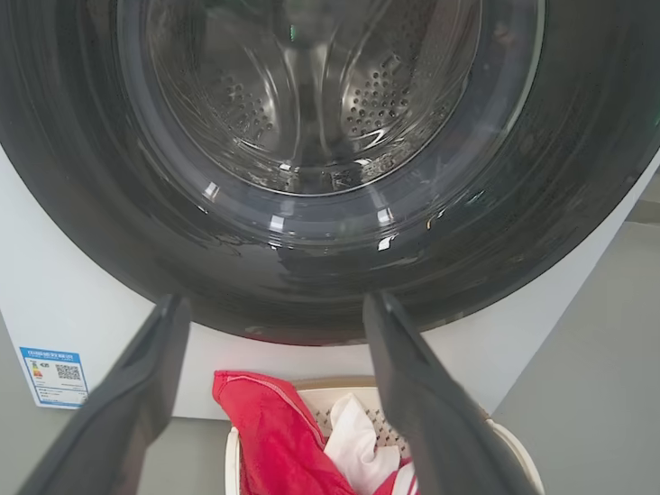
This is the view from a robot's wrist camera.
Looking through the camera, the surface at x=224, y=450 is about 56 cm away.
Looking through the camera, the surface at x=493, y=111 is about 39 cm away.
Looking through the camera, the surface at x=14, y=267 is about 39 cm away.
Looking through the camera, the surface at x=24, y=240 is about 37 cm away.
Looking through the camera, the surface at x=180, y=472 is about 52 cm away.
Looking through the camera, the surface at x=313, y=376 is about 55 cm away.
